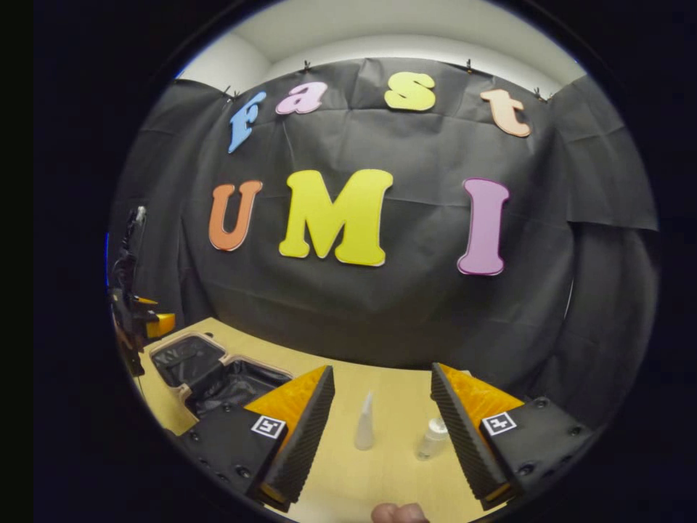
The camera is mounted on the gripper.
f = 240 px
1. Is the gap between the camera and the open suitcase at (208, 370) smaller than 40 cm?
nope
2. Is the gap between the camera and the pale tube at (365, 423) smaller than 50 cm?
yep
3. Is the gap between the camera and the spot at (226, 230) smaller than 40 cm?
nope
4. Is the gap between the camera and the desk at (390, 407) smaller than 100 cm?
yep
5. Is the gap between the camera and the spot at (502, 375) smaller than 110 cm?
yep
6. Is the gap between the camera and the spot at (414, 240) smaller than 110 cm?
yep
